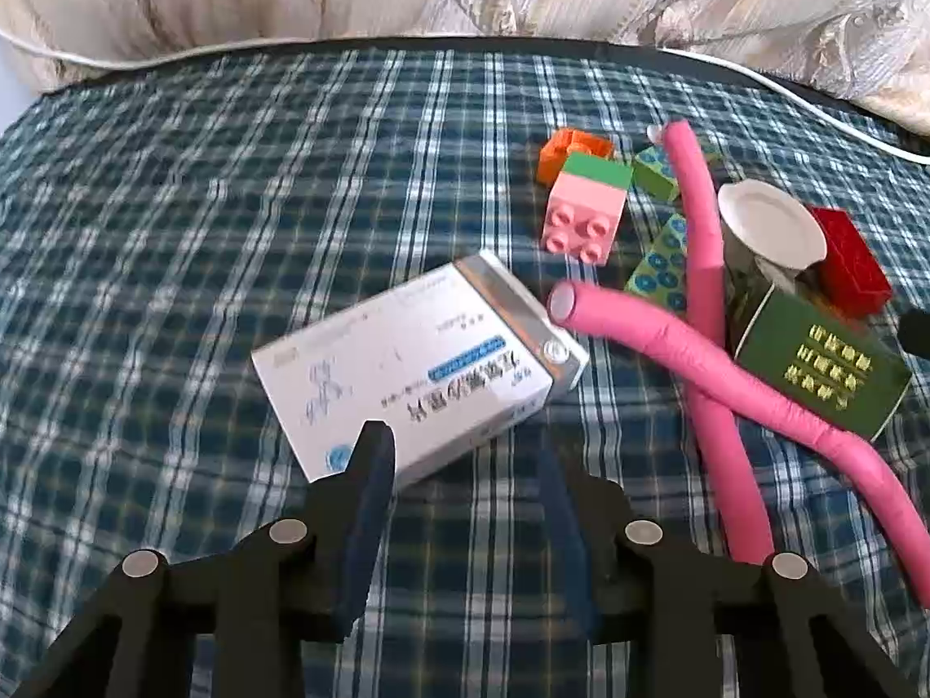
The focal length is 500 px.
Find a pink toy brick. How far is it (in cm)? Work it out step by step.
Position in the image: (585, 210)
Opposite edges: (569, 255), (593, 180)
Apparent size = sqrt((593 - 569)^2 + (255 - 180)^2) = 79 px
True size: about 3.5 cm
Depth = focal length * true size / apparent size = 500 * 3.5 / 79 = 22.2 cm
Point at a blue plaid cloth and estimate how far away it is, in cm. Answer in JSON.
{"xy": [55, 402], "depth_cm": 16.6}
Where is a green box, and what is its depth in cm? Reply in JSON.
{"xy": [834, 369], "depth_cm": 13.2}
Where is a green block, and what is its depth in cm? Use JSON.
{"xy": [613, 173], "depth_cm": 21.8}
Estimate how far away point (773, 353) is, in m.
0.143
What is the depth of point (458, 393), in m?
0.158
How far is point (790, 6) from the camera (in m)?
0.296
